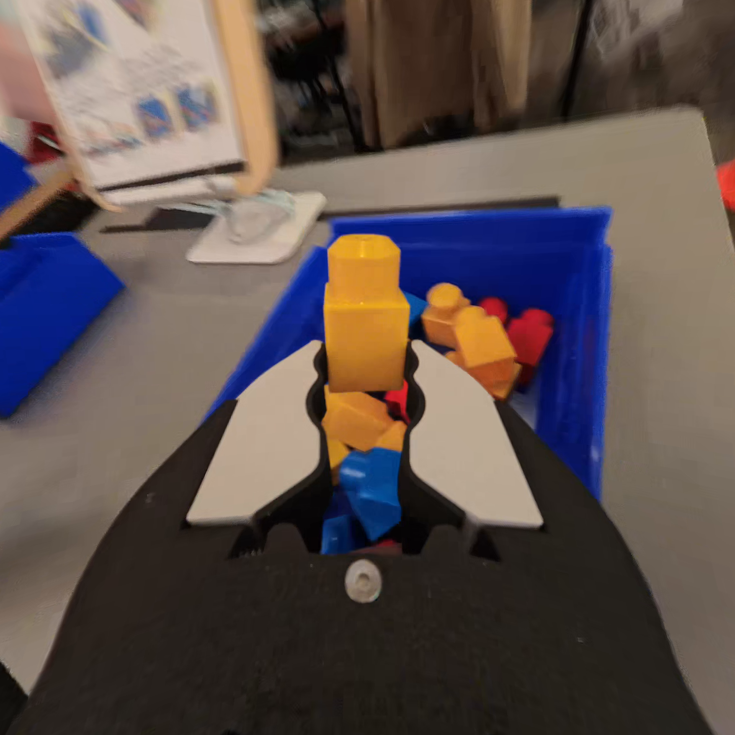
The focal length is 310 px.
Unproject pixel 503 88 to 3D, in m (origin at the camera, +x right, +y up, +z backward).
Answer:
(0.480, 0.987, -1.090)

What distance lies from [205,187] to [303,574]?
40.9 cm

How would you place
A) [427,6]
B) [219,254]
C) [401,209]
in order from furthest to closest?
[427,6] > [219,254] > [401,209]

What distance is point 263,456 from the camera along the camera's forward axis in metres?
0.07

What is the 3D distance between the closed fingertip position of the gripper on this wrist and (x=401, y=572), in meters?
0.10

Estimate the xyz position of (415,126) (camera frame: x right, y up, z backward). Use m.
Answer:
(0.210, 1.065, -1.360)

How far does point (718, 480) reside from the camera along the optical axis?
19.1cm

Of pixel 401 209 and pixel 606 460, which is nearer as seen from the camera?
pixel 606 460

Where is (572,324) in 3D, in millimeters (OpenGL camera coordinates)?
(138, 29, -208)

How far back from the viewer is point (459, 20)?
3.525ft

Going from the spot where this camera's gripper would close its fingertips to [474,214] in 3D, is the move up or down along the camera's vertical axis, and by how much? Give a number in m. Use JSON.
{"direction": "up", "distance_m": 0.106}

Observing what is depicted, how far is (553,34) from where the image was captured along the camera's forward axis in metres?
2.21

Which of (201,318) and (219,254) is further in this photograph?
(219,254)

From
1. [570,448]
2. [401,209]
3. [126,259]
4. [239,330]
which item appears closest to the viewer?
[570,448]

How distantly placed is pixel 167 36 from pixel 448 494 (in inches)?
18.47

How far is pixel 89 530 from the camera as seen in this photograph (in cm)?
31.1

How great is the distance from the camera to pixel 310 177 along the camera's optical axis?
572 millimetres

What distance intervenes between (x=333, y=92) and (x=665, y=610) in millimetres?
3164

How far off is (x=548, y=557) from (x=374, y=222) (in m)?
0.27

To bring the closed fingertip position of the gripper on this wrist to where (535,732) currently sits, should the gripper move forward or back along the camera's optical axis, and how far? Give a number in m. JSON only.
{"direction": "back", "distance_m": 0.107}

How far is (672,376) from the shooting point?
8.96 inches

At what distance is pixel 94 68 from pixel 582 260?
1.779 ft

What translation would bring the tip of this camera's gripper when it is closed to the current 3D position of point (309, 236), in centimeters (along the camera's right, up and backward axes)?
(-8.8, 19.2, -32.9)

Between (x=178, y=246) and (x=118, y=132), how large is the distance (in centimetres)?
22.6

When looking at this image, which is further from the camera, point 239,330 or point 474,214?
point 239,330

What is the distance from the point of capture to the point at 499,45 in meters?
0.99

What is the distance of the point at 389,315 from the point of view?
112 mm
